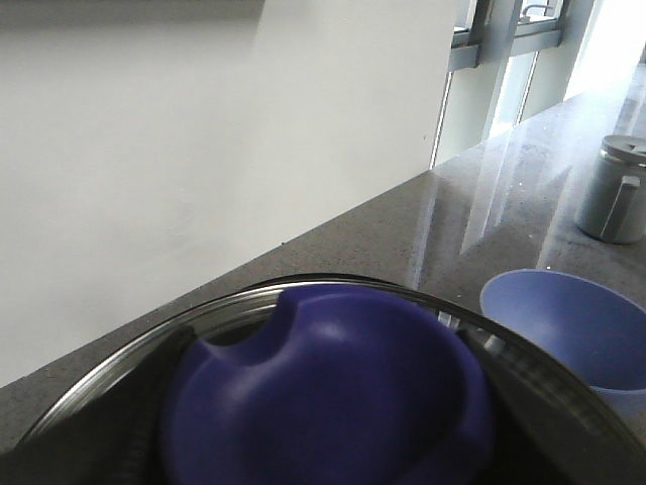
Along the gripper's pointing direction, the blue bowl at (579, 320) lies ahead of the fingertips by 31.6 centimeters.
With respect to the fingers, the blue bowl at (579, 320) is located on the right.
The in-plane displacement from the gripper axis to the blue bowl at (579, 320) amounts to 25.0 centimeters to the right and 18.5 centimeters down.
